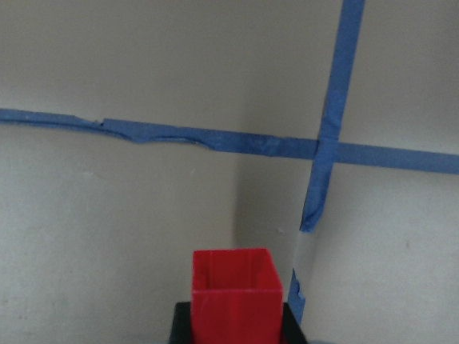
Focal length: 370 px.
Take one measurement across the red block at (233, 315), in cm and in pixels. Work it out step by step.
Physical size: about 3.2 cm
Opposite edges: (191, 315), (281, 315)
Size in the image = 281 - 191 = 90 px
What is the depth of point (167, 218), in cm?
18.4
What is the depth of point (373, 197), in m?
0.189
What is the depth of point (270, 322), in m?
0.131
